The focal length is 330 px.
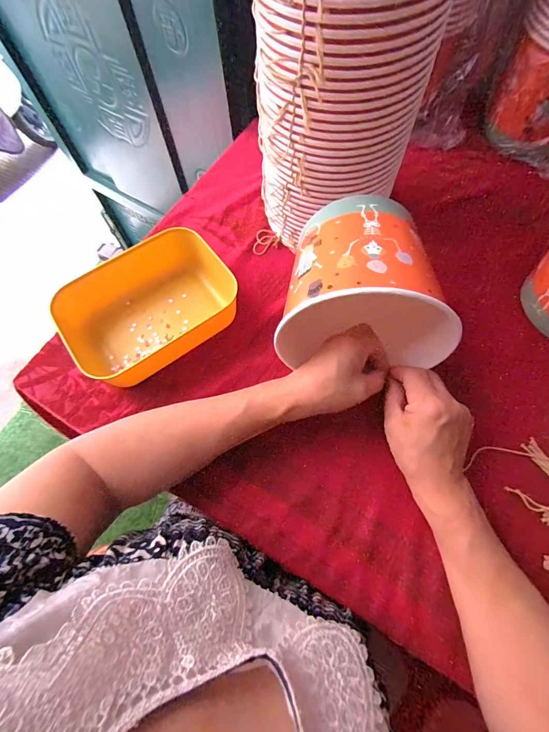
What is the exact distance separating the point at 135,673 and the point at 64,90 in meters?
1.168

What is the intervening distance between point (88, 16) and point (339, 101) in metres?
0.619

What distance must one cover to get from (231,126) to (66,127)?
0.698 metres

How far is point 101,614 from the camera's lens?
0.175 m

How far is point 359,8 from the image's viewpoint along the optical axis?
24.7cm

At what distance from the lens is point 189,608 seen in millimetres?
210

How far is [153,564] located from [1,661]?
9.1 cm

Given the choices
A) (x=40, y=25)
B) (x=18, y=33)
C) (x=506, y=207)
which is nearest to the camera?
(x=506, y=207)

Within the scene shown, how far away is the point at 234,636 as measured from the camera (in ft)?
0.699

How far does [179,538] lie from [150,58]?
77.6 cm

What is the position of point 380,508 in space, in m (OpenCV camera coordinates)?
(0.108, 0.145, 0.334)

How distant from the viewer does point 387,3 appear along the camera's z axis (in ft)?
0.828

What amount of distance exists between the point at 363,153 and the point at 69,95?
0.903 metres

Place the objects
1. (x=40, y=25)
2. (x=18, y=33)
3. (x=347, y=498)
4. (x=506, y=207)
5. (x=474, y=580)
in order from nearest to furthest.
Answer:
(x=474, y=580), (x=347, y=498), (x=506, y=207), (x=40, y=25), (x=18, y=33)

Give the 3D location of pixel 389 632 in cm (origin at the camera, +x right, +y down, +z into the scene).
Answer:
(10.2, 23.7, 29.3)

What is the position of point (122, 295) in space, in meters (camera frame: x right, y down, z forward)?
(-0.195, -0.090, 0.422)

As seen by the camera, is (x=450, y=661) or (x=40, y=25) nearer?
(x=450, y=661)

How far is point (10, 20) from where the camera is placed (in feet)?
2.399

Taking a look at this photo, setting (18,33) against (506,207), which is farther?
(18,33)

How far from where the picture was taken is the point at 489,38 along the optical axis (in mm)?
421

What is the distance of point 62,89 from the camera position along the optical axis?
828 millimetres

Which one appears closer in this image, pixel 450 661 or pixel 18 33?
pixel 450 661

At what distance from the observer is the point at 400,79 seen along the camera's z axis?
0.305 metres
